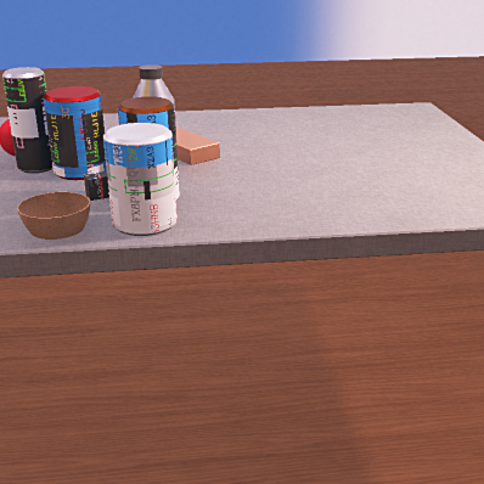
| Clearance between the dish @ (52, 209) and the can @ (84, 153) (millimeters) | 118 |
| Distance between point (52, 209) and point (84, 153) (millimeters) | 132 |
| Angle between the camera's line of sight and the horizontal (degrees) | 25 |
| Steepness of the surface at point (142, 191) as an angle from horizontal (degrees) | 90 |
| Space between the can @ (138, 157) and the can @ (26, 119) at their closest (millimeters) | 204 |
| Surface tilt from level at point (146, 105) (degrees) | 2 |
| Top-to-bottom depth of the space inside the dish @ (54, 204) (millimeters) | 27 |
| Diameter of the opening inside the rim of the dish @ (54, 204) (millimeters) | 77 |
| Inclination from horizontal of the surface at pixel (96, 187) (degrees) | 90 |
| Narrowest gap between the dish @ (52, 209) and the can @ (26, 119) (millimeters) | 160 |
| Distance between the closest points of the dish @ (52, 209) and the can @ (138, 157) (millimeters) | 22 |
